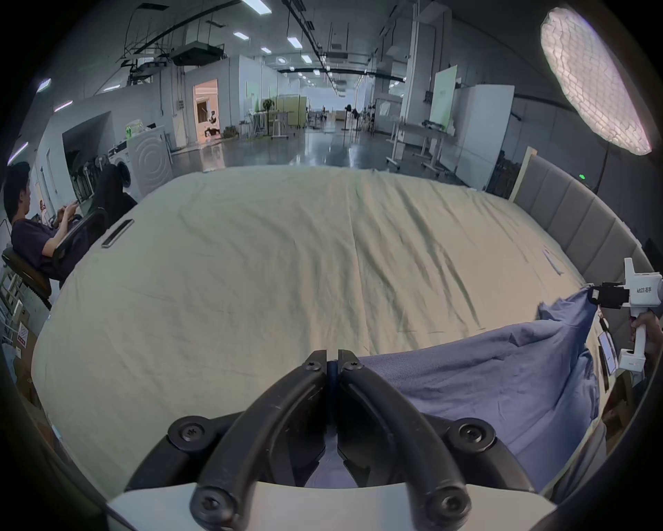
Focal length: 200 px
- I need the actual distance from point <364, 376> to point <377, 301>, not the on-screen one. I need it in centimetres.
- 22.2 cm
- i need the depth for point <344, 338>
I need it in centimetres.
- 24.6 cm
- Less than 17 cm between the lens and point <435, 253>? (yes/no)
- no
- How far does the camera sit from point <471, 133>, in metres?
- 2.154 m
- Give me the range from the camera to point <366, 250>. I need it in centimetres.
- 37.9 cm
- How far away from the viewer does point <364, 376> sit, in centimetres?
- 7.6 cm
